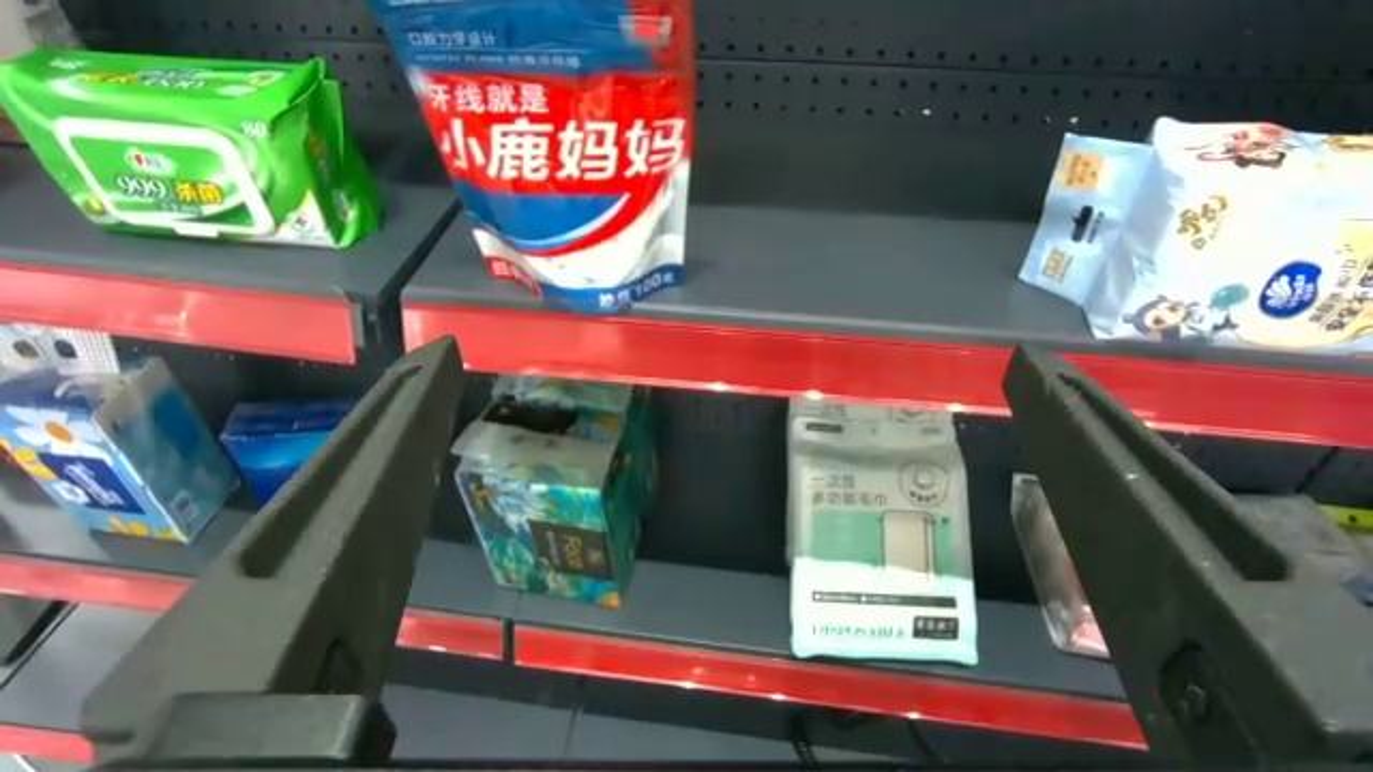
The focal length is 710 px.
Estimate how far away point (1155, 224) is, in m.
0.363
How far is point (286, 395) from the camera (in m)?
0.804
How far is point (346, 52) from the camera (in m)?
0.653
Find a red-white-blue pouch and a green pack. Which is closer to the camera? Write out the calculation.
Red-white-blue pouch: pixel (558, 161), depth ~ 37.4 cm
Green pack: pixel (183, 151), depth ~ 42.9 cm
Depths: 37.4 < 42.9
Answer: red-white-blue pouch
